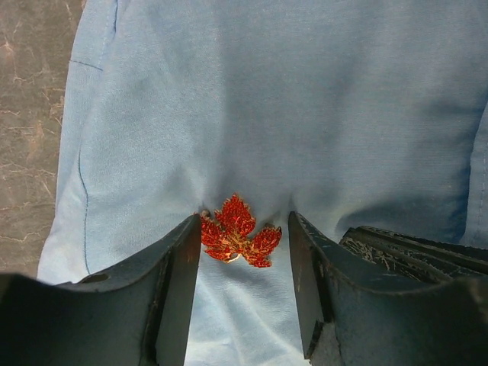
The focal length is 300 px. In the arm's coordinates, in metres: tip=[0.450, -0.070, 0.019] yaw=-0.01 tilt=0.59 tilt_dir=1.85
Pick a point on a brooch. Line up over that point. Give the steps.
Brooch: pixel (239, 231)
Going straight down, the gripper lands at: (244, 221)
Error right in the picture ≈ -0.003 m
Error up in the picture ≈ -0.005 m
Picture right, in the arm's axes = (cos(yaw), sin(yaw)) = (cos(-0.01), sin(-0.01)) = (1.000, -0.010)
Picture up, in the arm's axes = (-sin(yaw), cos(yaw)) = (0.010, 1.000)
Move = error right × picture right + error up × picture up = -0.003 × (1.000, -0.010) + (-0.005) × (0.010, 1.000) = (-0.003, -0.005) m
Goal = tip + move = (0.450, -0.070) + (-0.003, -0.005) = (0.447, -0.075) m
Length of the move = √((-0.003)² + (-0.005)²) = 0.006 m
Lined up to begin with (within 0.02 m)? 0.006 < 0.02, so yes
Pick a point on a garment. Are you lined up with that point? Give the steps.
Garment: pixel (305, 114)
Going straight down, the gripper lands at: (244, 221)
Error right in the picture ≈ 0.026 m
Error up in the picture ≈ 0.052 m
Picture right, in the arm's axes = (cos(yaw), sin(yaw)) = (cos(-0.01), sin(-0.01)) = (1.000, -0.010)
Picture up, in the arm's axes = (-sin(yaw), cos(yaw)) = (0.010, 1.000)
Move = error right × picture right + error up × picture up = 0.026 × (1.000, -0.010) + 0.052 × (0.010, 1.000) = (0.027, 0.052) m
Goal = tip + move = (0.450, -0.070) + (0.027, 0.052) = (0.477, -0.018) m
Length of the move = √(0.027² + 0.052²) = 0.059 m
Lined up (within 0.02 m)? 0.059 ≥ 0.02, so no
